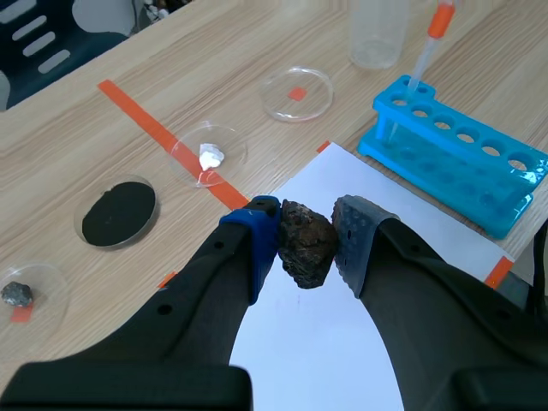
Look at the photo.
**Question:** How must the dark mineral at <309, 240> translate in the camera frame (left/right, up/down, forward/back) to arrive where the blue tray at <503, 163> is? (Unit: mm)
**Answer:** Right: 163 millimeters; up: 49 millimeters; forward: 123 millimeters

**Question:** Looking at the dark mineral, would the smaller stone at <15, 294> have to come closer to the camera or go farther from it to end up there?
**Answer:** Closer

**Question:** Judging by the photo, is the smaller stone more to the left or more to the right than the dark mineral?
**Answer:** Left

